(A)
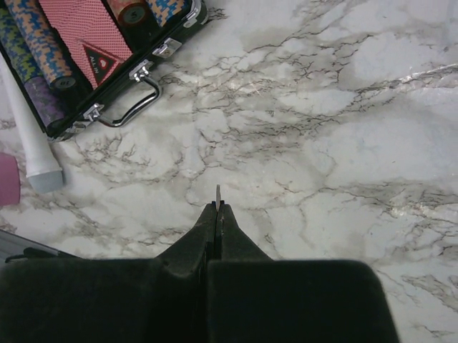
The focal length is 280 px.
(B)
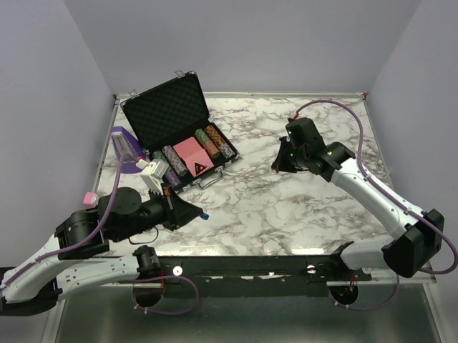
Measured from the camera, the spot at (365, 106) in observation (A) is 27.6 centimetres away.
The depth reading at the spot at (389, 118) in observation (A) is 27.1 centimetres.
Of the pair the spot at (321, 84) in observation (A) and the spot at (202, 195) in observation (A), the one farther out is the spot at (202, 195) in observation (A).
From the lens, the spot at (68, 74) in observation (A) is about 37.2 centimetres away.
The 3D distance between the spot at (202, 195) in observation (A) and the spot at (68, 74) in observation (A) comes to 24.2 centimetres.
